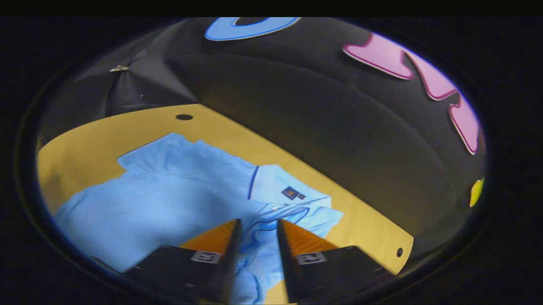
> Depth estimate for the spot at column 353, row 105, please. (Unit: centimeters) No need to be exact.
about 24 cm
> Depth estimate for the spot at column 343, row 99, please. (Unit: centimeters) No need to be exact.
about 25 cm
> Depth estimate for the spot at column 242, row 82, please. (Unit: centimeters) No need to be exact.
about 37 cm
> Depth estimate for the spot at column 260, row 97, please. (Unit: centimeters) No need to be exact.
about 37 cm
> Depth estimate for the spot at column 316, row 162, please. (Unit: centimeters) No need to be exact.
about 40 cm
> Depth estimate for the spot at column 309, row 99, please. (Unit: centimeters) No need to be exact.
about 30 cm
